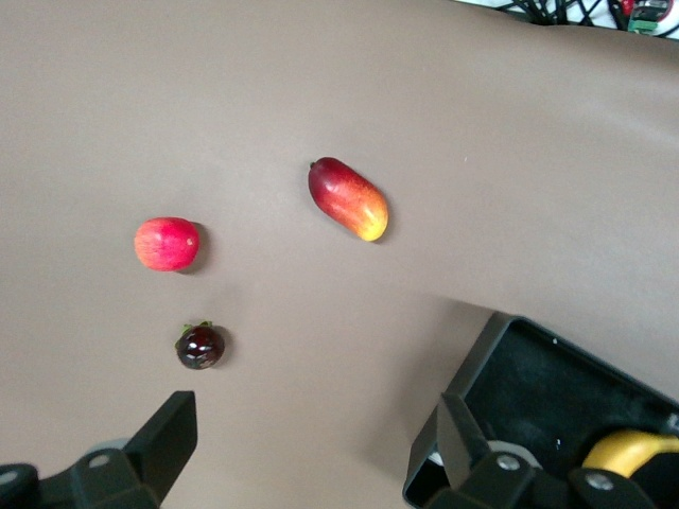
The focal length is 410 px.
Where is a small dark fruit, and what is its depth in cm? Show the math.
Location: (199, 346)
Opposite edges: (183, 364), (216, 331)
Size in the image = √((216 - 183)² + (364 - 331)²) = 47 px
Actual size ≈ 5.9 cm
Depth = focal length × actual size / size in the image = 410 × 5.9 / 47 = 51.5 cm
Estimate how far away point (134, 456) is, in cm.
11.3
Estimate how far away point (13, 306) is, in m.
0.630
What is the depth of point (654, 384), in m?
0.497
